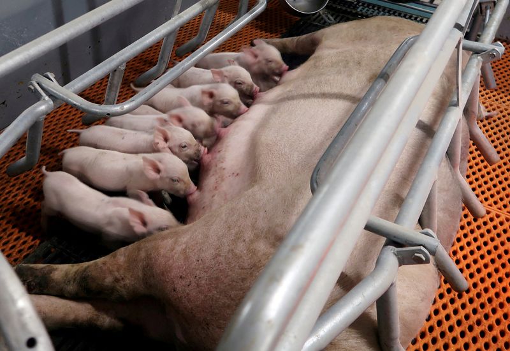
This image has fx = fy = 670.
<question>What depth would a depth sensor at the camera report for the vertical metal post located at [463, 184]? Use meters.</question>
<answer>1.94 metres.</answer>
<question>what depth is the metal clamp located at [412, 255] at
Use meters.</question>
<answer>1.33 metres.</answer>
